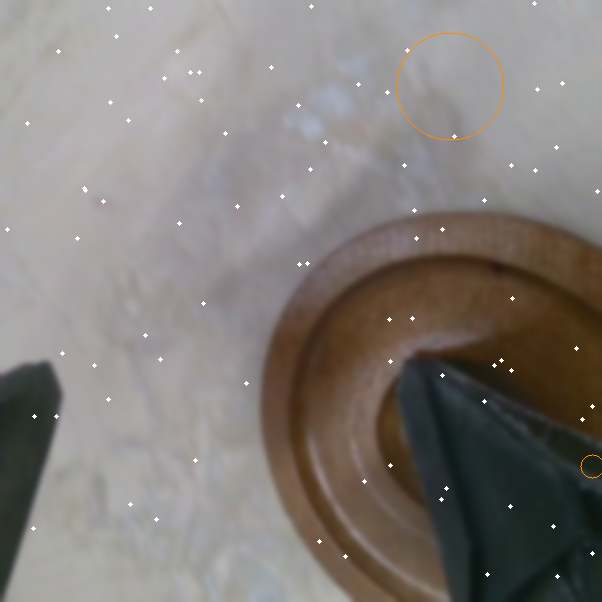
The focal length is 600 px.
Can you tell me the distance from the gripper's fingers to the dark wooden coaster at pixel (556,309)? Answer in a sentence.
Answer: Distance is 76 mm.
